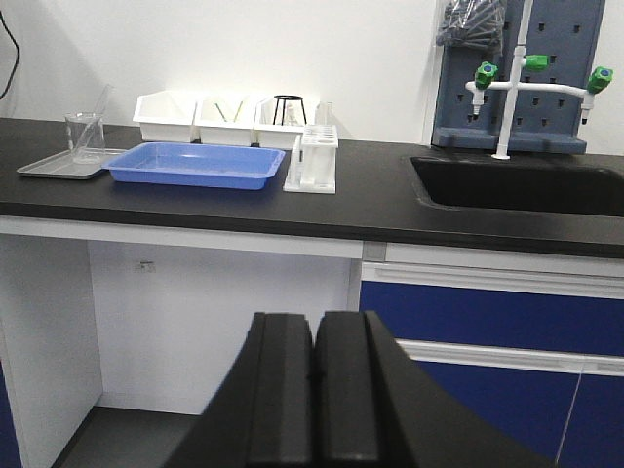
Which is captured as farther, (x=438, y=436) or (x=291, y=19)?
(x=291, y=19)

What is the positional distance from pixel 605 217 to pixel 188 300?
94.7 centimetres

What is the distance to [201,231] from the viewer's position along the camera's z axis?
0.784m

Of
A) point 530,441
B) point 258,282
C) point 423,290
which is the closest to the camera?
point 423,290

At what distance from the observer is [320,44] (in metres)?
1.373

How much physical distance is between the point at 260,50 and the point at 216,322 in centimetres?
77.1

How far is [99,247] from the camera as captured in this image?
1.222 meters

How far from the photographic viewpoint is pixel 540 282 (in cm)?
78.6

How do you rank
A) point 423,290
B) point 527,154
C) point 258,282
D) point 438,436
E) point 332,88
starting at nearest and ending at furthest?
point 438,436
point 423,290
point 258,282
point 527,154
point 332,88

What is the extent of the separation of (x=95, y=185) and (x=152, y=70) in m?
0.666

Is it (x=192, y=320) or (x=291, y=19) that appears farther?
(x=291, y=19)

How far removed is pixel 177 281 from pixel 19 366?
0.379 m

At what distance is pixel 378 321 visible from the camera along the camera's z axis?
11.1 centimetres

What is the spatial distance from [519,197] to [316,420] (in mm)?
1288

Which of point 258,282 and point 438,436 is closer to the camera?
point 438,436

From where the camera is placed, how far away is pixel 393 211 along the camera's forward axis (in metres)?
0.833

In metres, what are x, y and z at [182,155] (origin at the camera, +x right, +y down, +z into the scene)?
(-0.297, -0.150, 1.116)

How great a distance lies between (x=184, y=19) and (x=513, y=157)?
0.981m

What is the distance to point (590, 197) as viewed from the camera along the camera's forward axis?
1.236 metres

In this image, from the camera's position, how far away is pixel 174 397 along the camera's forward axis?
136.2 centimetres

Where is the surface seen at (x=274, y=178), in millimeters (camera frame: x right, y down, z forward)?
(-77, -85, 988)

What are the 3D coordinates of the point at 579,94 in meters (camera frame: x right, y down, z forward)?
(0.605, -0.287, 1.107)

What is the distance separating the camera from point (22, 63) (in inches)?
57.40
